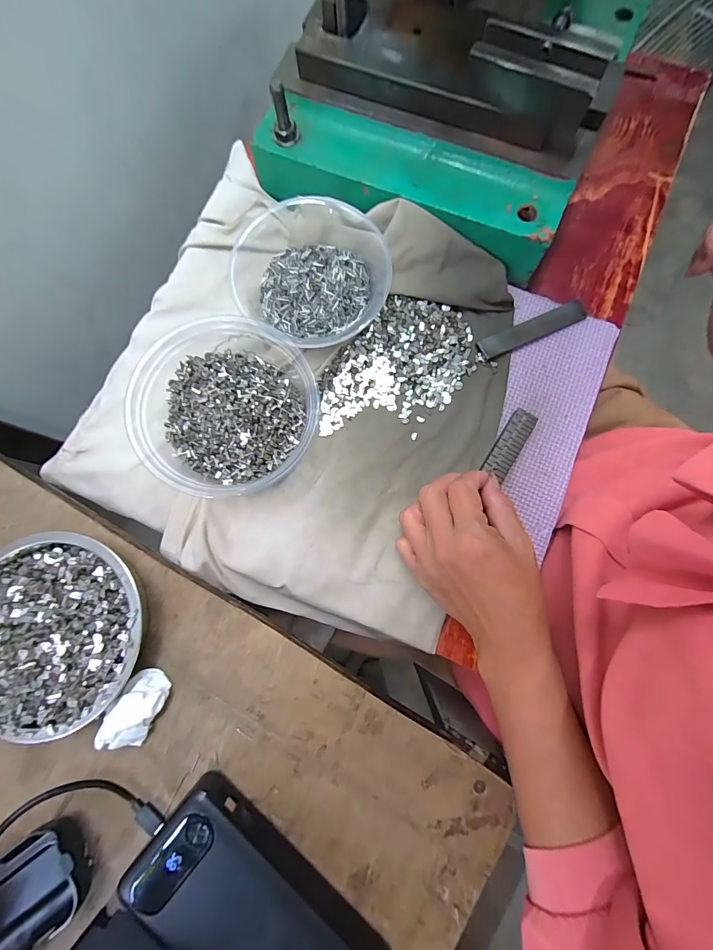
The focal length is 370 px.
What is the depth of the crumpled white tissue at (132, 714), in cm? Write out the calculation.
Opposite edges: (156, 668), (112, 750)
Actual size ≈ 6.0 cm
Size in pixels = √((156 - 112)² + (750 - 668)²) = 93 px
Distance = focal length · actual size / size in pixels = 370 · 6.0 / 93 = 23.9 cm
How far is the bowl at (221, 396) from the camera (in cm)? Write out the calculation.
Opposite edges: (123, 407), (320, 407)
Actual size ≈ 15.5 cm
Size in pixels = 320 - 123 = 197 px
Distance = focal length · actual size / size in pixels = 370 · 15.5 / 197 = 29.1 cm
